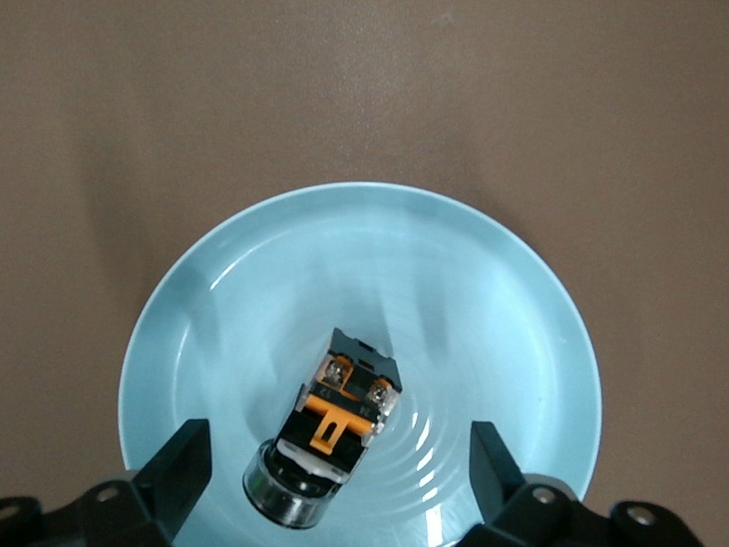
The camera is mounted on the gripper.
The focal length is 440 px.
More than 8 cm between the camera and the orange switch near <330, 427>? Yep.
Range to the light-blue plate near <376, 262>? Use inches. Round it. Around 7 in.
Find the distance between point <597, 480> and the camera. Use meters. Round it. The camera is 0.20 m from point <597, 480>.
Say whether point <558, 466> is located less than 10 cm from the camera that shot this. Nope.
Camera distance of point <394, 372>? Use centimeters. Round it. 17 cm.
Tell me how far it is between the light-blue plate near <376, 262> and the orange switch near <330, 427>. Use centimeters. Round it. About 7 cm, straight-line.
